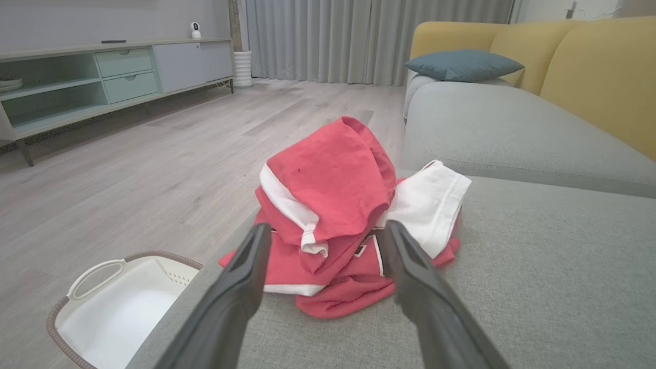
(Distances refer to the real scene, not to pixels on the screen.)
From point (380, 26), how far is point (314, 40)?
803 mm

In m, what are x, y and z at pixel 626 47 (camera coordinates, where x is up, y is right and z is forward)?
(0.435, 0.940, 0.894)

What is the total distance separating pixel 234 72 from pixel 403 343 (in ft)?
10.678

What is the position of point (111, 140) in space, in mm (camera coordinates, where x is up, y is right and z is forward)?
(263, -1291, 1711)

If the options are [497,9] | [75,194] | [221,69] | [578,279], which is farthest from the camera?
[497,9]

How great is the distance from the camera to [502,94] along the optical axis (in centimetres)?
120.6

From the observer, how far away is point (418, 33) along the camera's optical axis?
270.3 cm

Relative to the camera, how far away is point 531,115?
2.942 ft

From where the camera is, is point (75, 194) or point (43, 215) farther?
point (75, 194)

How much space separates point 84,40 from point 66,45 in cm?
13.5

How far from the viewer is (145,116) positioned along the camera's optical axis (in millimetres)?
2176

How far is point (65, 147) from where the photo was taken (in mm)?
1601

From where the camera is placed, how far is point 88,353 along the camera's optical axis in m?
0.511

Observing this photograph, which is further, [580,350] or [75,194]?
[75,194]

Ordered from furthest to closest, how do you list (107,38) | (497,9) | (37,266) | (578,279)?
(497,9) > (107,38) > (37,266) > (578,279)

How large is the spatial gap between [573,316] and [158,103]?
9.827 feet

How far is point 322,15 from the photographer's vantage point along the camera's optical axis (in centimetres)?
354.6

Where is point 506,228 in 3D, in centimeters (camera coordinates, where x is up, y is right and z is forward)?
(-5.1, 20.7, 33.2)

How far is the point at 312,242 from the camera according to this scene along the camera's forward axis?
22.3 centimetres

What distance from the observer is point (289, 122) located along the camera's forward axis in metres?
2.087

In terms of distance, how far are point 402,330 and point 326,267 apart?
0.254 feet

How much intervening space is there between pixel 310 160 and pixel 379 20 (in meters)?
3.712

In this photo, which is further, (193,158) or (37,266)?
(193,158)
